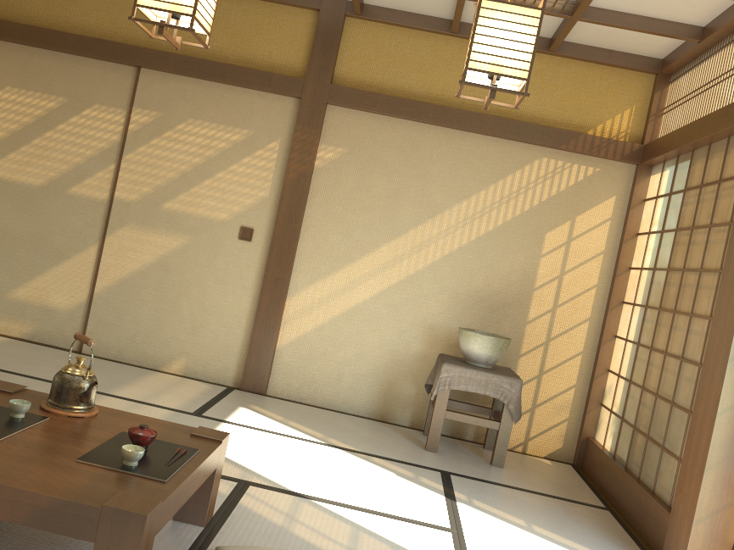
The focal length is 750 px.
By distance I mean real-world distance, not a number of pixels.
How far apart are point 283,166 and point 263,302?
1037 mm

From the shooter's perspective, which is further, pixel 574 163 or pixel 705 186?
pixel 574 163

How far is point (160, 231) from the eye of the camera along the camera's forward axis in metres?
5.68

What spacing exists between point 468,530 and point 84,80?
435cm

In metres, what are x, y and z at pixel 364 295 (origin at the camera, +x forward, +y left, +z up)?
(5.61, 0.02, -0.15)

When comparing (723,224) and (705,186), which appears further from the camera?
(705,186)

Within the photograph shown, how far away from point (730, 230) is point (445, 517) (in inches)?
81.1

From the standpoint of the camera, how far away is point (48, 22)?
569cm

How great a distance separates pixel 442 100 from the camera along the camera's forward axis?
5.56 m

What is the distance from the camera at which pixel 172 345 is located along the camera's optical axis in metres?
5.69

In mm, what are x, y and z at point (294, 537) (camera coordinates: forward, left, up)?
(3052, 294, -1059)

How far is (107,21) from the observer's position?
18.6ft

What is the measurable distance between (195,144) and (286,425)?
7.41 feet

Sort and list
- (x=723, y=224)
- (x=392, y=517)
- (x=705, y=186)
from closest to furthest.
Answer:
(x=392, y=517)
(x=723, y=224)
(x=705, y=186)

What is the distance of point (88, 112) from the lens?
5718 mm

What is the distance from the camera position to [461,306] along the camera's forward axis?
18.3 feet

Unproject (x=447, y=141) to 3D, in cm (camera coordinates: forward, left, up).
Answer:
(557, -60, 99)

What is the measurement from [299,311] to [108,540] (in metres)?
3.59

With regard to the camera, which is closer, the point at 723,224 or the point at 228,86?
the point at 723,224

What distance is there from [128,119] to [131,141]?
165 mm

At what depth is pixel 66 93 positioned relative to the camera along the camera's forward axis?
5.72 metres

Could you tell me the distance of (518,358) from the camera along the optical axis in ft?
18.3

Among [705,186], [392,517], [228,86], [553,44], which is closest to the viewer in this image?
[392,517]
